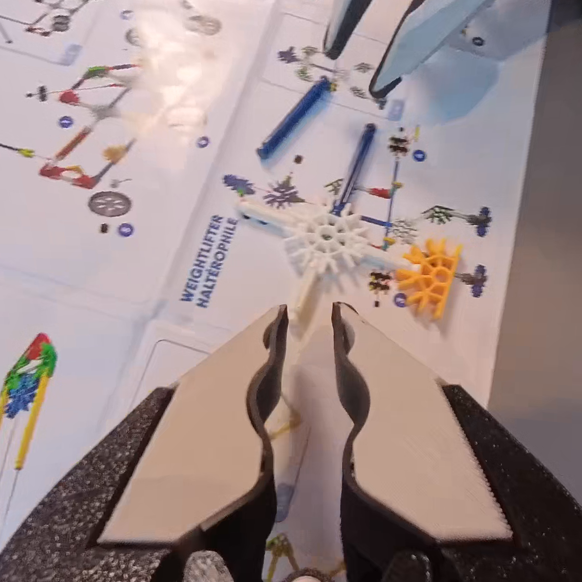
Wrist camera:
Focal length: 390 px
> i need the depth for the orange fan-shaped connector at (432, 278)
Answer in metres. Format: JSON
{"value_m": 0.171}
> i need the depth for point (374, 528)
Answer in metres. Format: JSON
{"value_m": 0.064}
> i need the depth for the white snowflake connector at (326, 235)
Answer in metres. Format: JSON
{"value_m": 0.186}
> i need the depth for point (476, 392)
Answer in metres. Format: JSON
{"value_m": 0.156}
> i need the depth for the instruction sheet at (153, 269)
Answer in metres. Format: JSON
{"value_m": 0.179}
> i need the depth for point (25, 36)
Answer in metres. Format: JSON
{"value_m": 0.228}
